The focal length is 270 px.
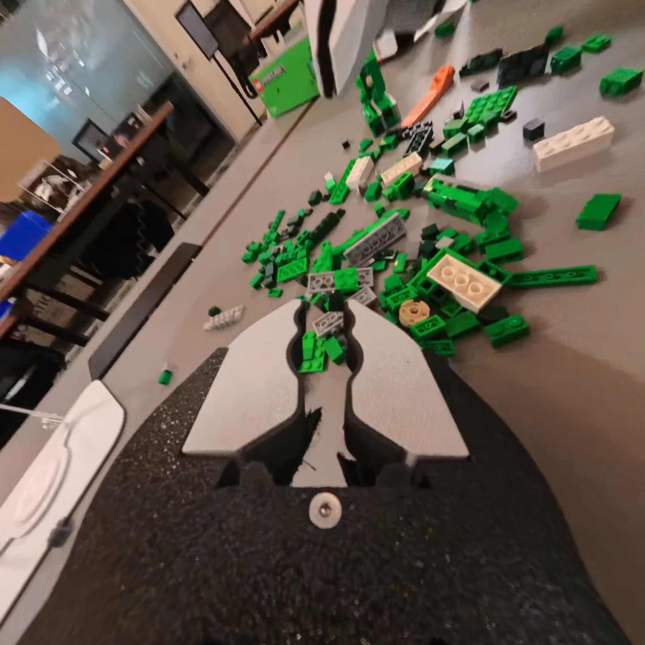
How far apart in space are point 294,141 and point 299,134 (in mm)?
14

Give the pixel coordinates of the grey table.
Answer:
(541,436)

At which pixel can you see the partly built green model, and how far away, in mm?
[377, 94], 306 mm

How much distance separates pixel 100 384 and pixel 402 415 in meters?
0.43

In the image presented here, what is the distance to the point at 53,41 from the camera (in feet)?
8.01

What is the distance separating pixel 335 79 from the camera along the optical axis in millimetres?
157

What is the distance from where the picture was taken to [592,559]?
0.09 meters

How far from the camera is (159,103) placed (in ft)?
10.05

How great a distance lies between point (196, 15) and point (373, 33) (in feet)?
10.24

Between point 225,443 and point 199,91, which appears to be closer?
point 225,443

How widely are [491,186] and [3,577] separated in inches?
21.17

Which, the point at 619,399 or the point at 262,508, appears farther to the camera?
the point at 619,399

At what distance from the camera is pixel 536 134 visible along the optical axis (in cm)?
17.9

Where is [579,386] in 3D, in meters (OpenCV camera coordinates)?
(0.104, 0.026, 0.110)

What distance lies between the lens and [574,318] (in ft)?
0.40

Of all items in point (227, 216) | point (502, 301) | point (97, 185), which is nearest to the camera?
point (502, 301)

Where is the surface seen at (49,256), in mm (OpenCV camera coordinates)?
(-1237, -299, 1225)

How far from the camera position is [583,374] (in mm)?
111

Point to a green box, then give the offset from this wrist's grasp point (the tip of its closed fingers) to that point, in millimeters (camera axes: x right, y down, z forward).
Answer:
[286,87], offset (-66, -422, 352)

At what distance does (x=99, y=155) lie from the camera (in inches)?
79.58
